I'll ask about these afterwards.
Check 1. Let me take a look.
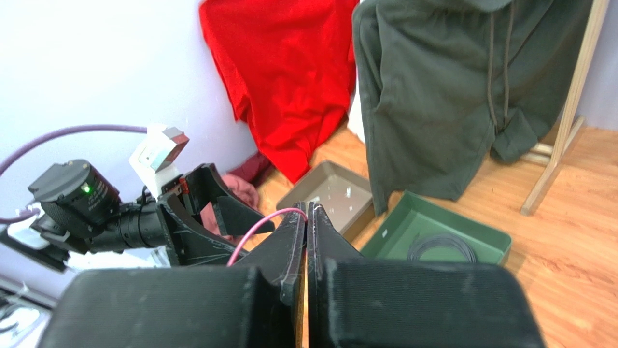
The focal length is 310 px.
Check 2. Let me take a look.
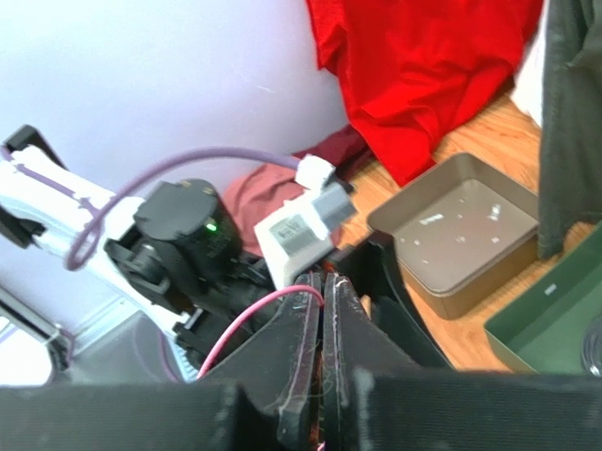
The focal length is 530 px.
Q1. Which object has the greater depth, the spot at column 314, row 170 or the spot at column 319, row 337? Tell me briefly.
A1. It would be the spot at column 314, row 170.

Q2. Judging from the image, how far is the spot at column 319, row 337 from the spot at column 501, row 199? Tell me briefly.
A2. 27.2 inches or so.

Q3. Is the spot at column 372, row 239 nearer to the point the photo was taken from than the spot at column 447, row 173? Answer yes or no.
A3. Yes.

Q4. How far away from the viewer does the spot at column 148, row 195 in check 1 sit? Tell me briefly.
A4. About 14.3 inches.

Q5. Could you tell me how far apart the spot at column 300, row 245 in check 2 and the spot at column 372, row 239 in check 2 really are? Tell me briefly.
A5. About 3.1 inches apart.

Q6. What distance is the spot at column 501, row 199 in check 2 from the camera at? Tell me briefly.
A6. The spot at column 501, row 199 in check 2 sits about 28.7 inches away.

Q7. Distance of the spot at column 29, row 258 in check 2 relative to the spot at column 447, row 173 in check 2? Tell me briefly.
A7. It's about 25.4 inches.

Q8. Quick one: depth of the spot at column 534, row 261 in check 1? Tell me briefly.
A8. 20.2 inches or so.

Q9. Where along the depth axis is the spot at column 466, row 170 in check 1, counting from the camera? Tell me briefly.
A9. Around 25.0 inches.

